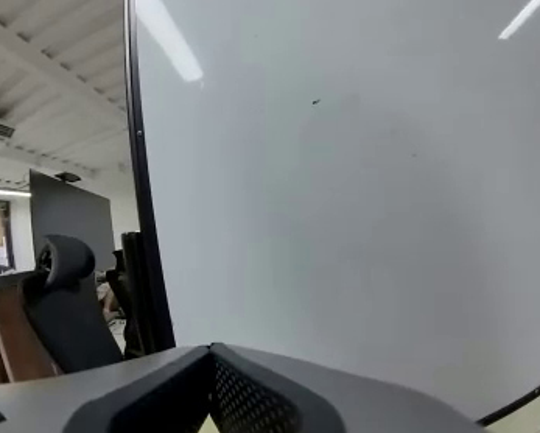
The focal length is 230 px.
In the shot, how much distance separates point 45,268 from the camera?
48.1 centimetres

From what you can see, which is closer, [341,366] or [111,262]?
[341,366]

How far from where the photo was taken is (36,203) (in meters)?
0.980

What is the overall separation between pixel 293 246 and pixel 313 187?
0.203ft

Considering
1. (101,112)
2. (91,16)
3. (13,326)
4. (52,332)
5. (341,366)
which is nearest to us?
(341,366)

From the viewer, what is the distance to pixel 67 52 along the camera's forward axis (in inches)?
56.63

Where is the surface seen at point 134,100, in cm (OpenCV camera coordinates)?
(-16.6, -15.2, 24.8)

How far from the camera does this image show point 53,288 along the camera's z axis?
0.479 meters

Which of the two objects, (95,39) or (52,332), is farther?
(95,39)

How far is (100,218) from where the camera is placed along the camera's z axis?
1.748 metres

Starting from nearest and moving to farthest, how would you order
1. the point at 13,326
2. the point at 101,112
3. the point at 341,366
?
the point at 341,366 → the point at 13,326 → the point at 101,112

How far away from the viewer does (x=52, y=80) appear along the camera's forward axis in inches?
58.21

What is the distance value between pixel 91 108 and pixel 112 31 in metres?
1.051

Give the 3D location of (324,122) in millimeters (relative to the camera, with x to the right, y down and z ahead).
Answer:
(59, -97, 242)

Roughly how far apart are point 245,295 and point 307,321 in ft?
0.226

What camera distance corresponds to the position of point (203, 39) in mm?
252

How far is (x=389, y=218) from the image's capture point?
0.772 feet

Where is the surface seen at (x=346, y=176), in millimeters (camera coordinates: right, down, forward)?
(77, -39, 238)

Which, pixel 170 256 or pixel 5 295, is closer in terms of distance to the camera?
pixel 170 256

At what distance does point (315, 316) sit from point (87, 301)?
80.3 centimetres

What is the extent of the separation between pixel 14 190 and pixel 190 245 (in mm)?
4855

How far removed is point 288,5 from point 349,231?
0.289 m

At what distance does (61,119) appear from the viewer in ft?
6.893
